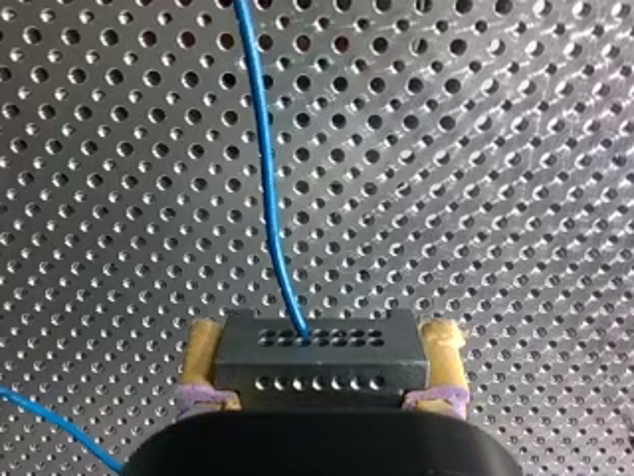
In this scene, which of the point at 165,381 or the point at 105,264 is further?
the point at 165,381

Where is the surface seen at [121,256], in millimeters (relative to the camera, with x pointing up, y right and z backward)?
(-12, -122, -374)

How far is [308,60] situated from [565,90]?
139mm

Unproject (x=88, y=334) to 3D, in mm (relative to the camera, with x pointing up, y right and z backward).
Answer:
(-65, -154, -400)

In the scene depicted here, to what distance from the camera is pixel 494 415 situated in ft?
1.41

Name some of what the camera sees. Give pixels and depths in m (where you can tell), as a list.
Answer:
- blue cable (264,149)
- table (535,149): 0.338 m
- connector (319,361)

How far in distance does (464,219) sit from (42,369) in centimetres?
30.4

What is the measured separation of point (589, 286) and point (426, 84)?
17.1cm

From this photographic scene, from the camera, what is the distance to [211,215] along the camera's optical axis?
35.8 centimetres

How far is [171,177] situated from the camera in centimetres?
34.7

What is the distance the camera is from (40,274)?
0.38m

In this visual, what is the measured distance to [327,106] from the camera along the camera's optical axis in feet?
1.08

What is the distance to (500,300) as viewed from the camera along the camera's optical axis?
0.39 m

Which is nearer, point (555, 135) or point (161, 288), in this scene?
point (555, 135)

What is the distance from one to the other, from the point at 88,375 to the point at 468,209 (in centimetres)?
28.5

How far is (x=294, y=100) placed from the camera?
32.6 centimetres

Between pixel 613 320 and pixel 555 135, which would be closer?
pixel 555 135

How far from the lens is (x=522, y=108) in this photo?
1.074ft
